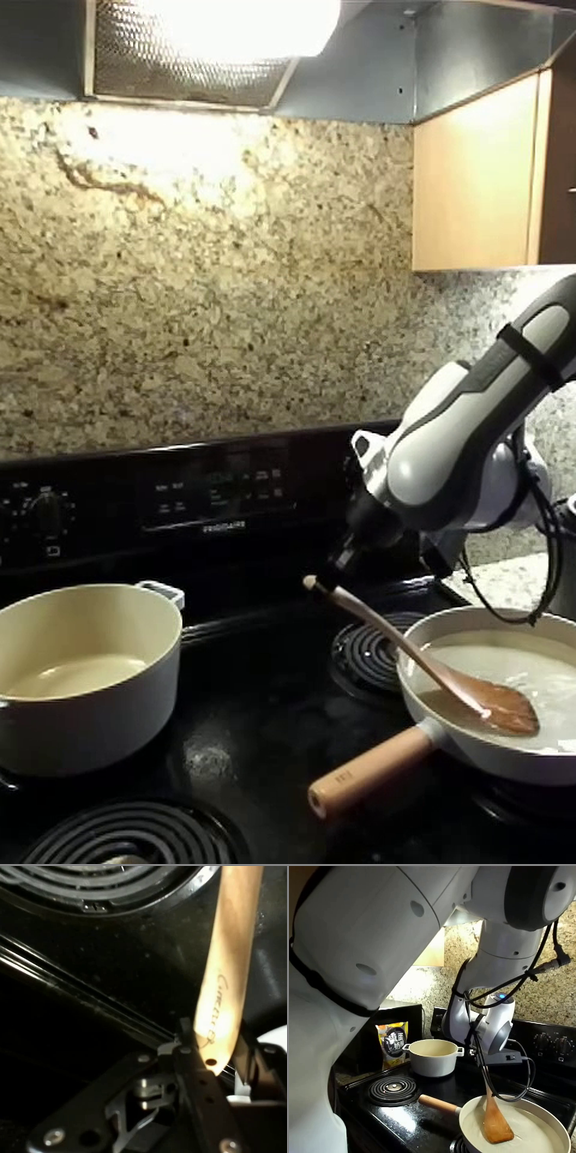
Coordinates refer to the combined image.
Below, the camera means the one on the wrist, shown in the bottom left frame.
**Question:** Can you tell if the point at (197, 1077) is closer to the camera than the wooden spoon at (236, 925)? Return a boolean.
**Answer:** true

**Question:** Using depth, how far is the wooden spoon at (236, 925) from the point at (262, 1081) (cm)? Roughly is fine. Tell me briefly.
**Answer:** Around 8 centimetres.

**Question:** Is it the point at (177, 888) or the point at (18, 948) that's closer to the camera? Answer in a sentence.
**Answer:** Pretty sure it's the point at (177, 888).

